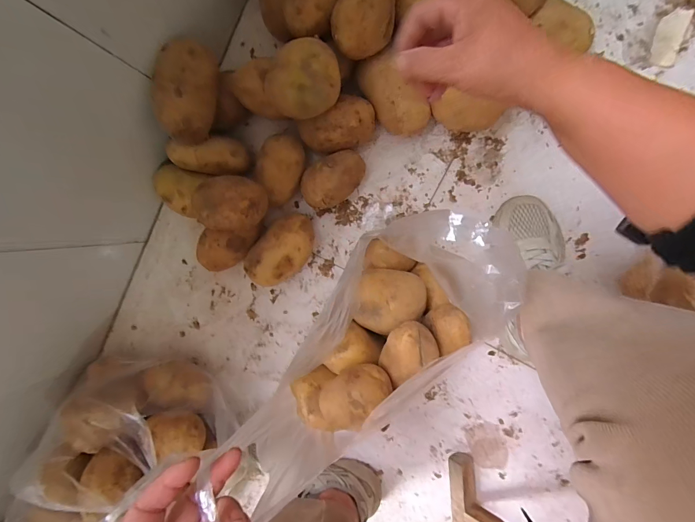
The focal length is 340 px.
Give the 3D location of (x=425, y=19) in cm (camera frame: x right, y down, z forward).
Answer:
(5.7, -17.7, 24.8)

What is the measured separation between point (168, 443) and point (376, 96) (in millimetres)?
593

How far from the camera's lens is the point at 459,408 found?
571mm

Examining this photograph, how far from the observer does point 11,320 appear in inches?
20.96

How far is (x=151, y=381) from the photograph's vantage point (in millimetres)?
537

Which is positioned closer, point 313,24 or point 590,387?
point 590,387

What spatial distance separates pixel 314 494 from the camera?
1.685 ft

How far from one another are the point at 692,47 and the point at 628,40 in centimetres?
9.0

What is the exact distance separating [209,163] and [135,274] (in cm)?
26.4

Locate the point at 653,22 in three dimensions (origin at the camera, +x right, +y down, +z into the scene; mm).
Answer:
(444, -345, 490)

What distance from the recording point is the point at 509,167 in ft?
1.741

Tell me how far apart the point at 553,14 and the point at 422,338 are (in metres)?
0.459

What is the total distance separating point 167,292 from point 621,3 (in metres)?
0.848

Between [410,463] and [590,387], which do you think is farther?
[410,463]

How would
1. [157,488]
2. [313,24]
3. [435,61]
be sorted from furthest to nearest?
[313,24] > [435,61] > [157,488]

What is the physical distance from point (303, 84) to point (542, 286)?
359 millimetres

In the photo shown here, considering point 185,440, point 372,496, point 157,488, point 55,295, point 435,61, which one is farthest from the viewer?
point 55,295

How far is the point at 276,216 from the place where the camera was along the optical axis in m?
0.565

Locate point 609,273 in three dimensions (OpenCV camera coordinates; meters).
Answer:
(0.409, 0.019, 0.527)

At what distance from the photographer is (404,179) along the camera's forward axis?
0.548 meters

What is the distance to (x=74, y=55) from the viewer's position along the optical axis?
1.711 ft

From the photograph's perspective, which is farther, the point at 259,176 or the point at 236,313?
the point at 236,313

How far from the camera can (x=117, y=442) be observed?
50.3cm
